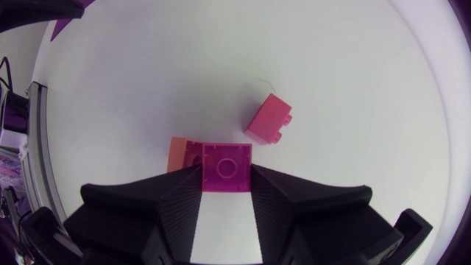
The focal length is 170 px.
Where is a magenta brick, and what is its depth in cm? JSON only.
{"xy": [226, 165], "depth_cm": 10.5}
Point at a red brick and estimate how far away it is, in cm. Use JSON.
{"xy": [268, 117], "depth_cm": 11.3}
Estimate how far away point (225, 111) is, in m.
0.146
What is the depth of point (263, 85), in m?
0.150
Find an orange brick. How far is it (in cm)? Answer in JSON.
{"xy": [184, 155], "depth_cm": 10.7}
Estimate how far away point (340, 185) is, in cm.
13.4
